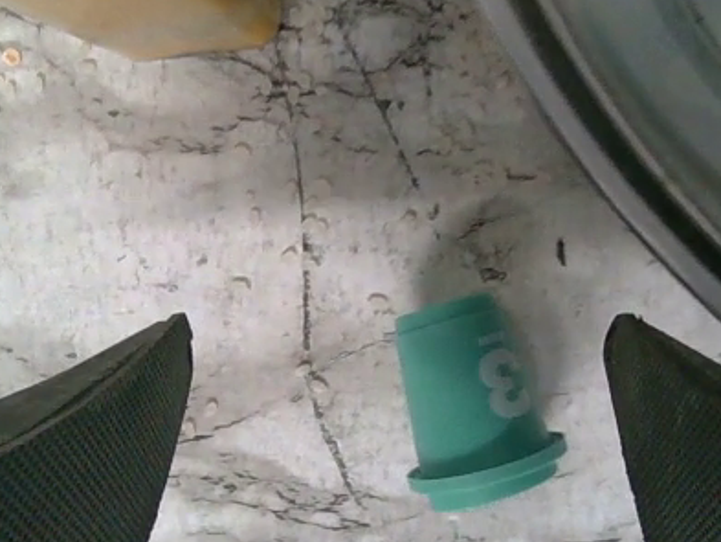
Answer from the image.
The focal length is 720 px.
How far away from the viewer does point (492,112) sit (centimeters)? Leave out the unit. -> 17.3
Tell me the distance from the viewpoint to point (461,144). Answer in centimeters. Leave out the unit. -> 17.5
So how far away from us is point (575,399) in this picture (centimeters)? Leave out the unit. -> 17.6
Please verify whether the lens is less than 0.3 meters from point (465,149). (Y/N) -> Y.
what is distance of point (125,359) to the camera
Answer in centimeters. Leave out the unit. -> 11.9
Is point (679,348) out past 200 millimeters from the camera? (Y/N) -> N.
